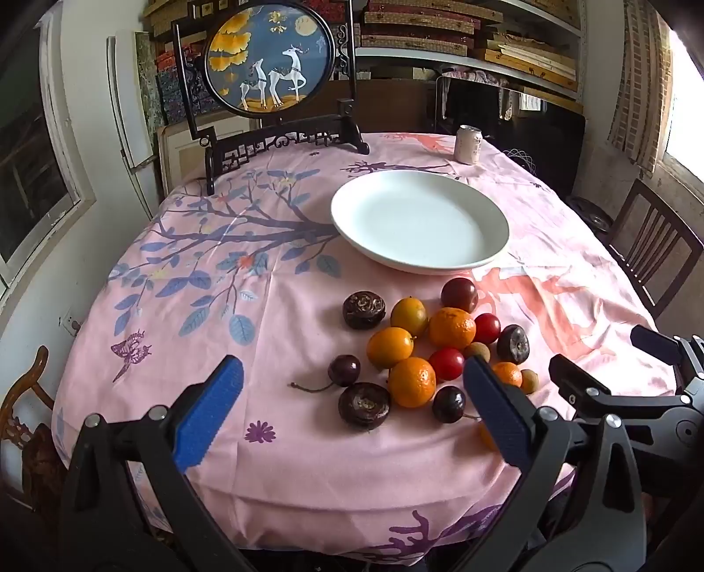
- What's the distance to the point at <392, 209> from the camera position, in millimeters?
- 402 mm from the camera.
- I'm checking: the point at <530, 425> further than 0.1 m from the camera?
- No
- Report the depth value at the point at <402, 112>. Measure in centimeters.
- Depth: 110.7 cm.
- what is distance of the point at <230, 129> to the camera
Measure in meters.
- It's roughly 1.111 m from the lens.
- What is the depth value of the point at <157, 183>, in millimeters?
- Looks like 1222 mm.
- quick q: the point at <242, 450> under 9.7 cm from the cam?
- No
